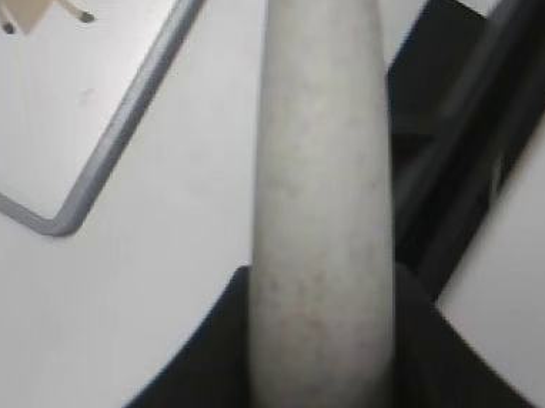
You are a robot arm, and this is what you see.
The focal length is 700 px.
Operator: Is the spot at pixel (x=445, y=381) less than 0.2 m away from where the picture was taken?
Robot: yes
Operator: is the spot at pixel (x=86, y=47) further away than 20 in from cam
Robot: no
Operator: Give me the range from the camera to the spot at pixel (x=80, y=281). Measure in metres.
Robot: 0.367
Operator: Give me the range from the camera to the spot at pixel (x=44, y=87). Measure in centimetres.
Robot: 36.1
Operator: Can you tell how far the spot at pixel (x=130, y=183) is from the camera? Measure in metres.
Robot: 0.364
